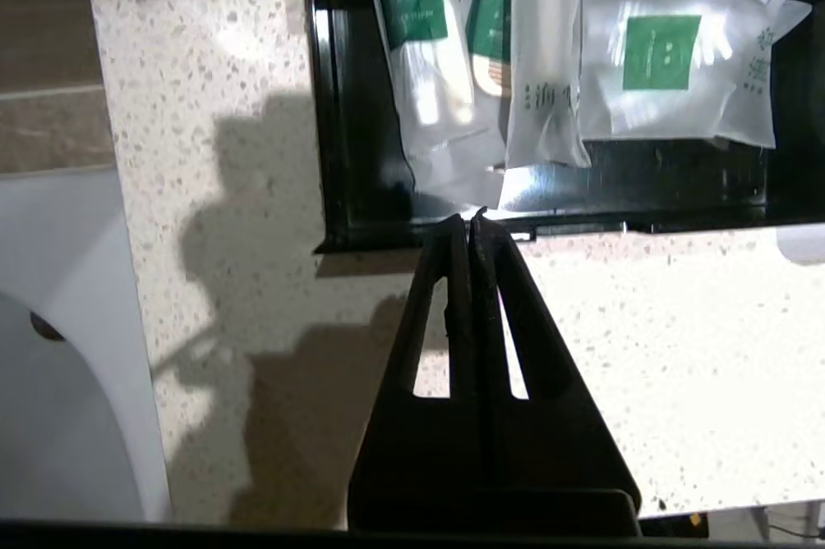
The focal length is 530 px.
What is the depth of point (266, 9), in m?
0.24
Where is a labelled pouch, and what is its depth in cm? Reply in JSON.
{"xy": [669, 37], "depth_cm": 22.2}
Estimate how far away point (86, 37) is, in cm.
48.2
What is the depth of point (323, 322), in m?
0.26
